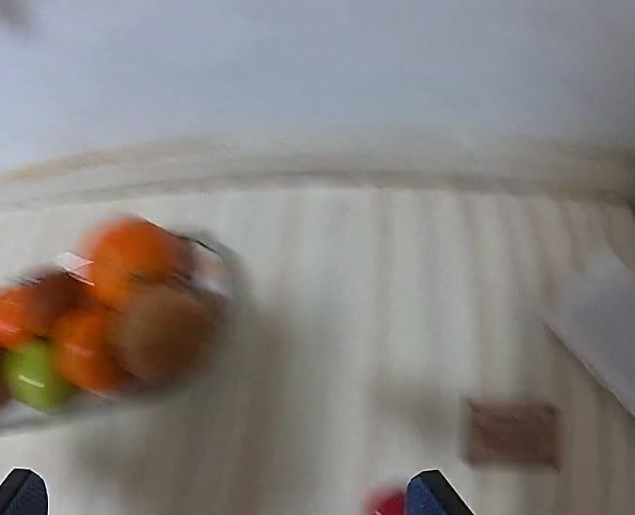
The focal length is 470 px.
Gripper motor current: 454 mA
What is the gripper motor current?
The gripper motor current is 454 mA.

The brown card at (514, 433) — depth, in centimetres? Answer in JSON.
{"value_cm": 29.6}

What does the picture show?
A blurry view of a pale striped surface with a dish of orange, brown and green fruit on the left, a small brown rectangle and a white object on the right, and a red object near the gripper at the bottom.

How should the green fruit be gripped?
Gently, to avoid bruising it.

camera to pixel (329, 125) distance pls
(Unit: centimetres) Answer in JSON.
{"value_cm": 41.2}

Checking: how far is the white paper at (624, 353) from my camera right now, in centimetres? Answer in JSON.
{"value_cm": 31.0}

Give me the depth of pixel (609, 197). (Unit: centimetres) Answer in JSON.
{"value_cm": 41.5}

